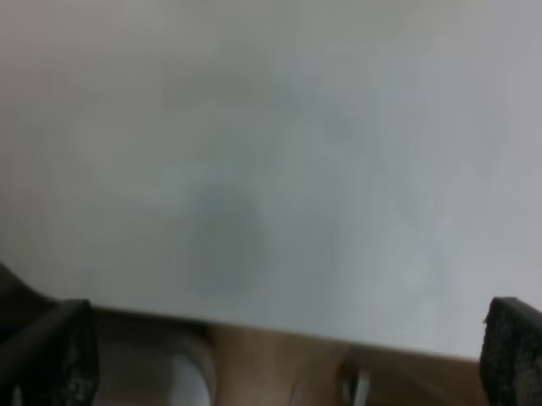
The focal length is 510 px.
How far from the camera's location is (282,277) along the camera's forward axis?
0.29 m

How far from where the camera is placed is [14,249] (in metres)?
0.29

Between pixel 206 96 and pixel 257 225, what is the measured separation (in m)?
0.08

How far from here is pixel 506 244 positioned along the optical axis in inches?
11.58

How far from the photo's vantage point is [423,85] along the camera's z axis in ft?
0.96

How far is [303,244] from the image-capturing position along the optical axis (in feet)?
0.96

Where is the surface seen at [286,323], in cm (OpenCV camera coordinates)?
(0.8, 6.7, 29.1)

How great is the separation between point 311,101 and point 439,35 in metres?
0.08

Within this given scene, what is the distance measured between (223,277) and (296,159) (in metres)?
0.08

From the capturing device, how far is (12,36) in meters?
0.29

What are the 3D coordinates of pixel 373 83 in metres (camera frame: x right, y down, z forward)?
(0.057, -0.068, 0.292)

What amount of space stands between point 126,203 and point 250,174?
0.234 ft

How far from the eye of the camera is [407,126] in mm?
293

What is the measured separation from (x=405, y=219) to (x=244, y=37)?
137 mm

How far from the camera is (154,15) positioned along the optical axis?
0.29 metres

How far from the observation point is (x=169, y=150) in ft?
0.95

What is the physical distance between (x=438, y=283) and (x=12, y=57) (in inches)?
10.61

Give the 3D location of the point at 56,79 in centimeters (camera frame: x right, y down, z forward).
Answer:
(-12.0, -6.9, 29.0)
